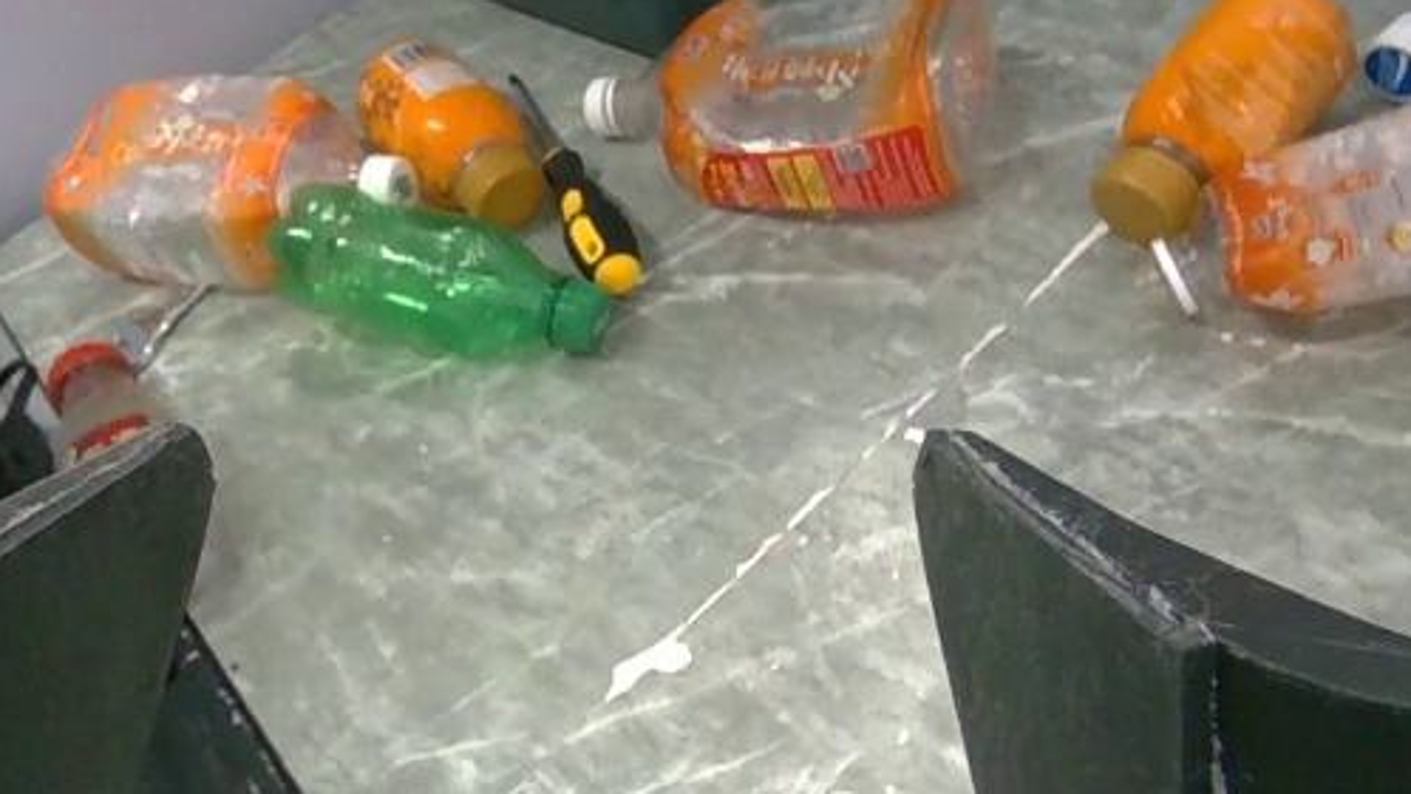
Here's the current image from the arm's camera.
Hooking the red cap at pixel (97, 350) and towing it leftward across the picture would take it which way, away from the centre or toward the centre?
away from the centre
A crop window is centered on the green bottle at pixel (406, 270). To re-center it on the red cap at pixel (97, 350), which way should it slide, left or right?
left
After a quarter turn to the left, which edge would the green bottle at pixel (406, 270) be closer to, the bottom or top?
bottom
